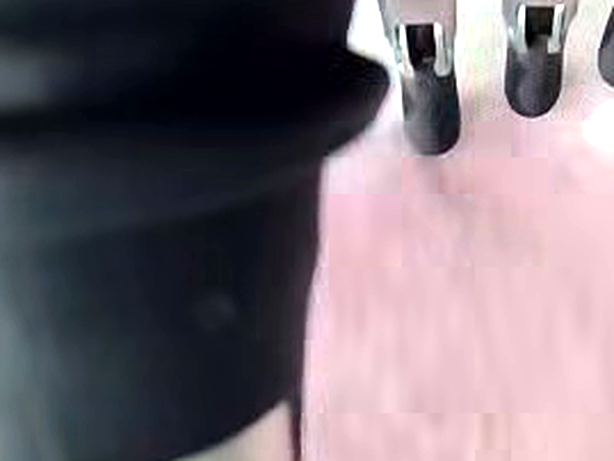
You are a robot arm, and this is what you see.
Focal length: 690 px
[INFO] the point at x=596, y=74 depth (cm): 17
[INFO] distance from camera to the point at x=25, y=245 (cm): 5
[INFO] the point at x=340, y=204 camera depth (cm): 18
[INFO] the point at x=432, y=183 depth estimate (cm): 18
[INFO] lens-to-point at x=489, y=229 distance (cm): 18
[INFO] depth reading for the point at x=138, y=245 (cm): 5
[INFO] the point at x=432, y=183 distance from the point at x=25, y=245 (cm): 14
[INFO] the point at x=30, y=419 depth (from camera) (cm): 6
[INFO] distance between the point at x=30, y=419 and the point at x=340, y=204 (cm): 13
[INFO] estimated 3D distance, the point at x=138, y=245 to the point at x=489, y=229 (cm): 14
